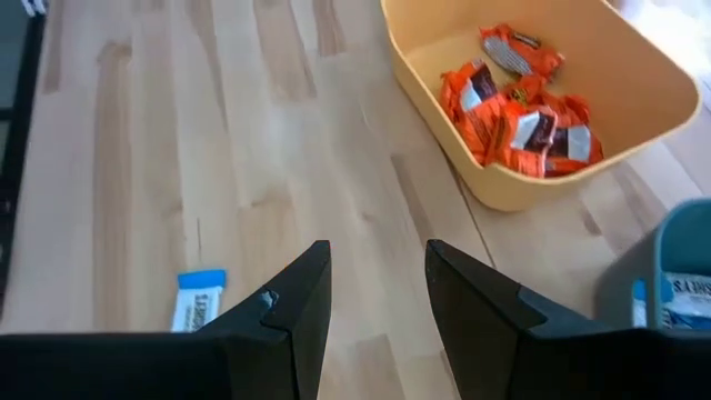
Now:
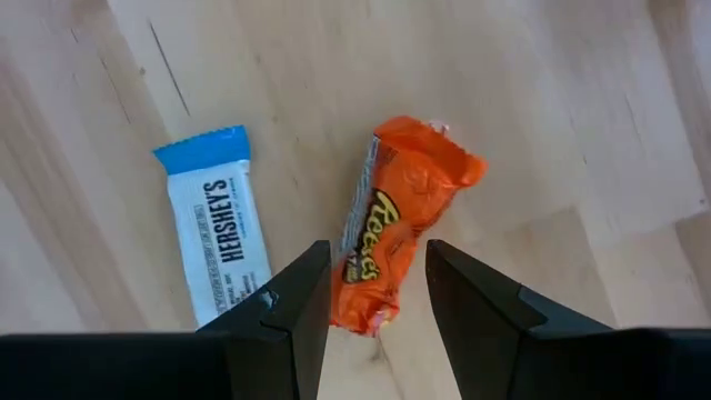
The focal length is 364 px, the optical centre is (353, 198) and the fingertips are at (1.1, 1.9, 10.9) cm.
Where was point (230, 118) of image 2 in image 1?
[220, 266]
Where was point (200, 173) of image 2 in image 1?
[196, 290]
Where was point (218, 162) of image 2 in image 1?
[206, 286]
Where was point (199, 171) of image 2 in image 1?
[196, 289]
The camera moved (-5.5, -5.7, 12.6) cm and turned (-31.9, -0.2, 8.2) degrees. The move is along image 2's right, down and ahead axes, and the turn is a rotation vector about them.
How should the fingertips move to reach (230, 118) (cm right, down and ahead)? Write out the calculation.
Same point in image 1: (220, 266)
Lens distortion: small
Corrected for the turn = (220, 266) rotated by (31.9, 0.2, -8.2) degrees = (212, 77)
Parallax in y = 77 - 118 = -41 px
Pixels from centre = 77 - 198 = -121 px
Depth = (focal length * move down - pixels from centre * move ahead) / parallax = (364 * (-5.7) - (-121) * 12.6) / (-41) = (-2074.8 - (-1524.6)) / (-41) = -550.2 / (-41) = 13.4 cm
Right of the camera = (x - centre x) * depth / focal length = (230 - 353) * 13.4 / 364 = -4.5 cm
Down from the camera = (y - centre y) * depth / focal length = (118 - 198) * 13.4 / 364 = -2.9 cm
From the fingertips = (right, down, depth) - fingertips = (-4.5, -2.9, 13.4) - (1.1, 1.9, 10.9) = (-5.6, -4.8, 2.5) cm
Is that point where the fingertips would close? no
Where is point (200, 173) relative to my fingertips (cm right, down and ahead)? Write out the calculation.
Same point in image 1: (196, 290)
Lens distortion: small
Corrected for the turn = (196, 290) rotated by (31.9, 0.2, -8.2) degrees = (197, 105)
Parallax in y = 105 - 173 = -68 px
Pixels from centre = 105 - 198 = -93 px
Depth = (focal length * move down - pixels from centre * move ahead) / parallax = (364 * (-5.7) - (-93) * 12.6) / (-68) = (-2074.8 - (-1171.8)) / (-68) = -903 / (-68) = 13.3 cm
Right of the camera = (x - centre x) * depth / focal length = (200 - 353) * 13.3 / 364 = -5.6 cm
Down from the camera = (y - centre y) * depth / focal length = (173 - 198) * 13.3 / 364 = -0.9 cm
From the fingertips = (right, down, depth) - fingertips = (-5.6, -0.9, 13.3) - (1.1, 1.9, 10.9) = (-6.7, -2.8, 2.4) cm
Is that point where the fingertips would close? no
